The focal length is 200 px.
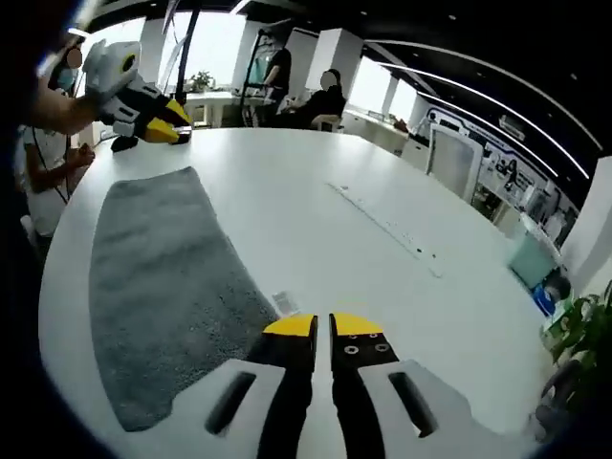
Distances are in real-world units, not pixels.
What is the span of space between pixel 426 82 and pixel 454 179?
5808 millimetres

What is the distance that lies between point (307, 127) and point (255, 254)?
2026 millimetres

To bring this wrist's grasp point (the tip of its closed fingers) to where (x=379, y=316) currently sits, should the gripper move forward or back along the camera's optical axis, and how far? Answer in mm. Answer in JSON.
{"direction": "forward", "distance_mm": 68}

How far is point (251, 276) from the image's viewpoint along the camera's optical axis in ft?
0.640

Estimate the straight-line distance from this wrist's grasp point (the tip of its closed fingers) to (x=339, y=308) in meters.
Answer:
0.075

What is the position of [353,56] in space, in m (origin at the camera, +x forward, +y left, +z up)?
(3.294, -0.785, 3.655)

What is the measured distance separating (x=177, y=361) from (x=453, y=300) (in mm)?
339

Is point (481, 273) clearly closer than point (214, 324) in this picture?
No

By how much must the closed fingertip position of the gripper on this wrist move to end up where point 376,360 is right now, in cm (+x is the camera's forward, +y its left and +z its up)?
(-6.5, -1.1, 0.2)

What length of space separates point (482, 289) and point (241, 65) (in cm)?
483.7

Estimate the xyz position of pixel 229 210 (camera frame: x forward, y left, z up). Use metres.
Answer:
(0.270, 0.127, 0.017)

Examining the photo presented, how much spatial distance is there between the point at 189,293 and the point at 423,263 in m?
0.317

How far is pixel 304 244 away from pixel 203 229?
0.133 meters

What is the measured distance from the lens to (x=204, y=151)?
417 mm

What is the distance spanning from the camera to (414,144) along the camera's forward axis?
231.8cm

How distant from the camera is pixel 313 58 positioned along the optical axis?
11.246 feet

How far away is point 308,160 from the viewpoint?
1.661 feet

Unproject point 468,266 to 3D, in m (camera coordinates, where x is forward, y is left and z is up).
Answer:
(0.311, -0.297, -0.086)

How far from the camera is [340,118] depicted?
2.076 m

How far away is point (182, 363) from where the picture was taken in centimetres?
10.2

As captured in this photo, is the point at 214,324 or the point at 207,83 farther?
the point at 207,83

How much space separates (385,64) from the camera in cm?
397.3

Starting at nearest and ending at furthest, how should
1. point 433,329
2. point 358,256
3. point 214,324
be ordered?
point 214,324 < point 433,329 < point 358,256

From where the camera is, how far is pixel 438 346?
0.170m

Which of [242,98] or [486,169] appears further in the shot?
[486,169]

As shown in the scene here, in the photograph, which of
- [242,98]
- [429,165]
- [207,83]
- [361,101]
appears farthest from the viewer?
[361,101]

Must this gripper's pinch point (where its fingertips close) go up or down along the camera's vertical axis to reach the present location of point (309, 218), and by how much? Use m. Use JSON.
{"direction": "up", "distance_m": 0.061}
